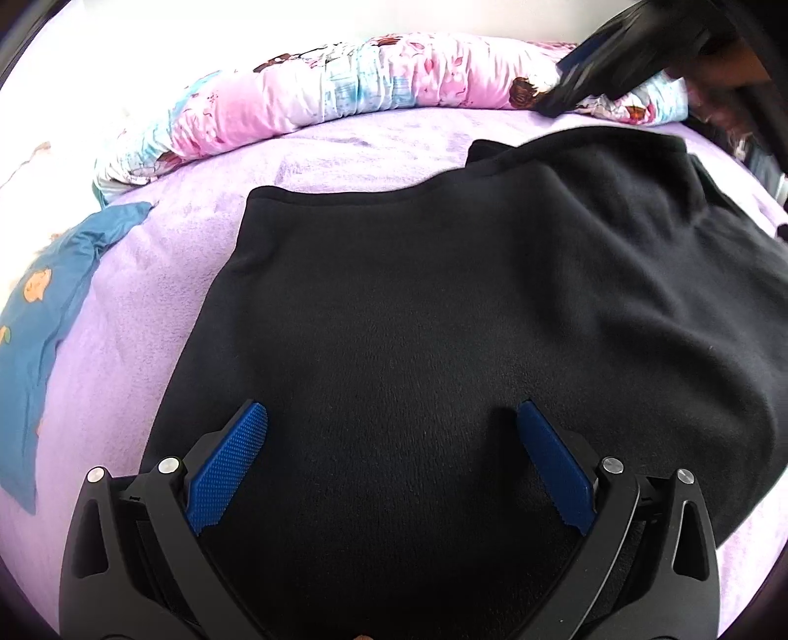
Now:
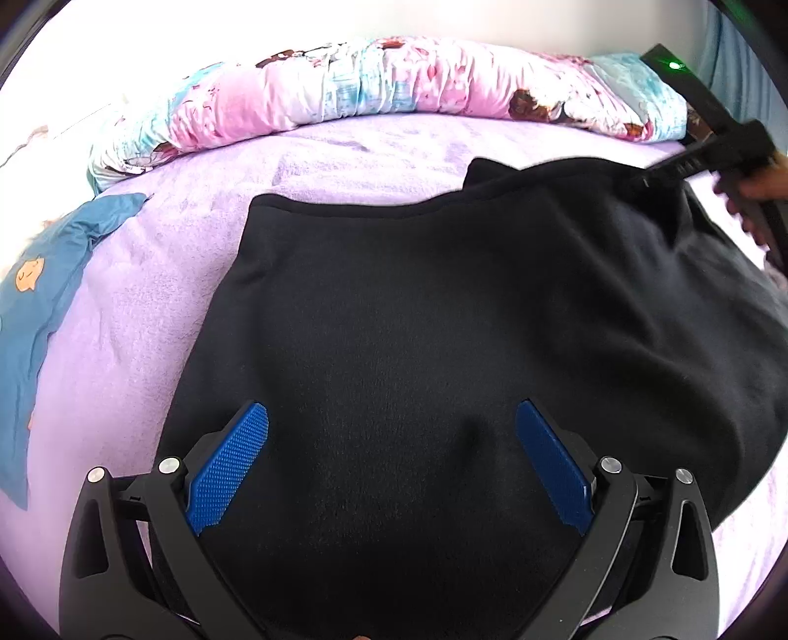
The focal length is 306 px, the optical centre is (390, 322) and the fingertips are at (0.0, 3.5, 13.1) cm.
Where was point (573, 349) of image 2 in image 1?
[589, 318]
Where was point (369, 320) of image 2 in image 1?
[366, 298]
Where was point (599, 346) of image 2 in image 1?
[616, 317]
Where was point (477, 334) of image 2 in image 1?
[483, 306]
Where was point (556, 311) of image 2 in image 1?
[568, 279]
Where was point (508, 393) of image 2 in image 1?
[517, 372]
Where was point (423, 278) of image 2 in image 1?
[422, 254]
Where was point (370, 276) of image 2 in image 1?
[367, 255]
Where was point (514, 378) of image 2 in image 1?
[523, 356]
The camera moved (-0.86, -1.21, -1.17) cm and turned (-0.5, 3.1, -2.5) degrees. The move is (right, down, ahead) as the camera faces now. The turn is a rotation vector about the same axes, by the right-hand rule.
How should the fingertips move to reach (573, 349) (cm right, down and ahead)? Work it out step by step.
Match in image 1: (589, 318)
Lens distortion: too large to triangulate
Estimated depth ≈ 14.4 cm
Right of the camera ≈ 9.9 cm
Down from the camera ≈ 1.5 cm
Offset = (right, down, depth) - fingertips = (9.9, 1.5, 14.4) - (0.0, 3.5, 13.1) = (9.9, -2.0, 1.3) cm
Between the fingers? no
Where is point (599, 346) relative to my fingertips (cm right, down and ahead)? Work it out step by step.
Match in image 1: (616, 317)
Lens distortion: too large to triangulate
Estimated depth ≈ 13.7 cm
Right of the camera ≈ 11.4 cm
Down from the camera ≈ 1.3 cm
Offset = (right, down, depth) - fingertips = (11.4, 1.3, 13.7) - (0.0, 3.5, 13.1) = (11.4, -2.2, 0.6) cm
Between the fingers? no
